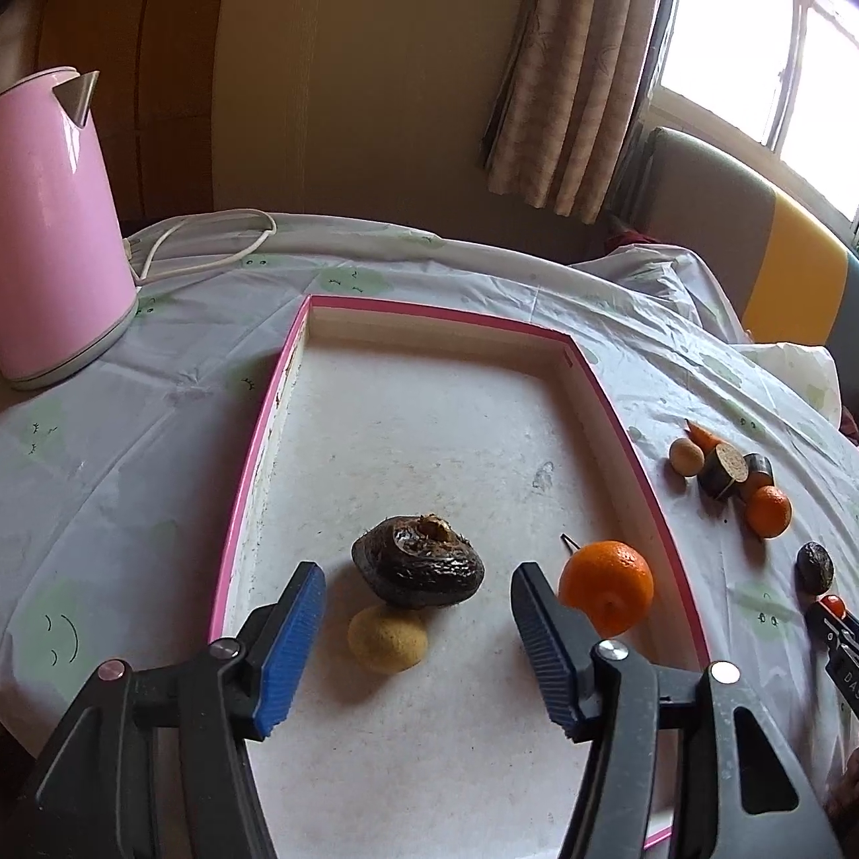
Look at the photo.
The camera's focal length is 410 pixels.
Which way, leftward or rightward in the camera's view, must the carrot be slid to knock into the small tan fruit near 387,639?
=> leftward
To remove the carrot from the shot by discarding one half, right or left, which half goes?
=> right
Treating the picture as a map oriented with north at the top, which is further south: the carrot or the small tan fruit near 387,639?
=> the small tan fruit
